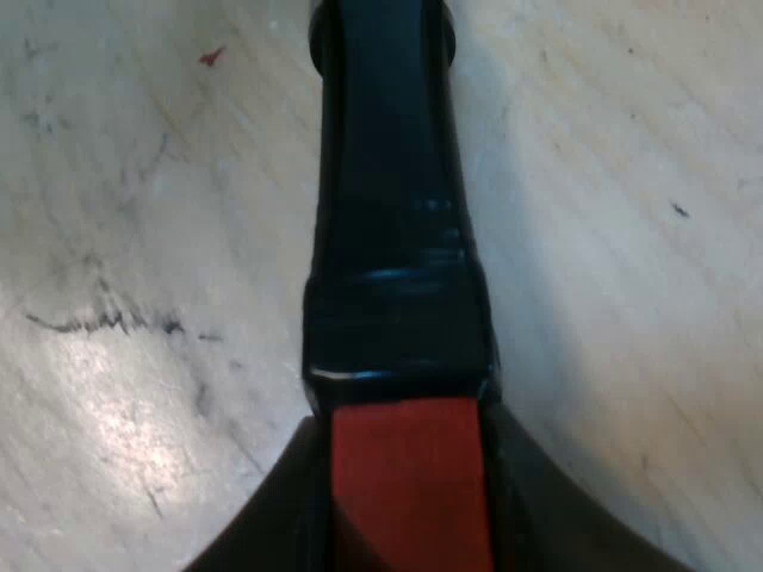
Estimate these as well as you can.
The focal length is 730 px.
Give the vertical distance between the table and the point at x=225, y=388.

Its height is 0.0 in.

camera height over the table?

It's 5.7 in up.

